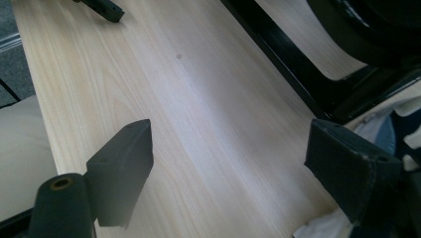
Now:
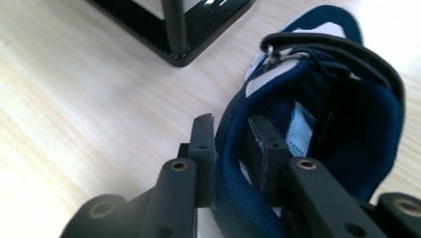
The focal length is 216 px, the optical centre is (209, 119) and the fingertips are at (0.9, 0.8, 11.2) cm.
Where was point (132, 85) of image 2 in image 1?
[282, 133]
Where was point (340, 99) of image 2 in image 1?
out of view
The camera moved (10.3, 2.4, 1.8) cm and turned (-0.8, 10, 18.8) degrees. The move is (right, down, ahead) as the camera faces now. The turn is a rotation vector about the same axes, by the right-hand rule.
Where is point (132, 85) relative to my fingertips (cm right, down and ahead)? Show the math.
Match in image 1: (282, 133)
Lens distortion: small
Corrected for the turn = (282, 133) rotated by (0.8, -10, -18.8) degrees = (243, 112)
Shift in x = 243 - 132 = 111 px
Pixels from centre = 243 - 209 = 34 px
Depth = (focal length * move right - pixels from centre * move ahead) / shift = (216 * 10.3 - 34 * 1.8) / 111 = (2224.8 - 61.2) / 111 = 2163.6 / 111 = 19.5 cm
Right of the camera = (x - centre x) * depth / focal length = (132 - 209) * 19.5 / 216 = -7.0 cm
Down from the camera = (y - centre y) * depth / focal length = (85 - 119) * 19.5 / 216 = -3.1 cm
From the fingertips = (right, down, depth) - fingertips = (-7.0, -3.1, 19.5) - (0.9, 0.8, 11.2) = (-7.9, -3.9, 8.3) cm
Would the fingertips close on that exact spot? no
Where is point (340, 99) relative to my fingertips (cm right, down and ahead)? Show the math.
Match in image 1: out of view, so can't triangulate
Estimated depth: about 10.2 cm
Right of the camera = (x - centre x) * depth / focal length = (340 - 209) * 10.2 / 216 = 6.2 cm
Down from the camera = (y - centre y) * depth / focal length = (99 - 119) * 10.2 / 216 = -0.9 cm
From the fingertips = (right, down, depth) - fingertips = (6.2, -0.9, 10.2) - (0.9, 0.8, 11.2) = (5.3, -1.7, -1.0) cm
Would the fingertips close on that exact spot? no
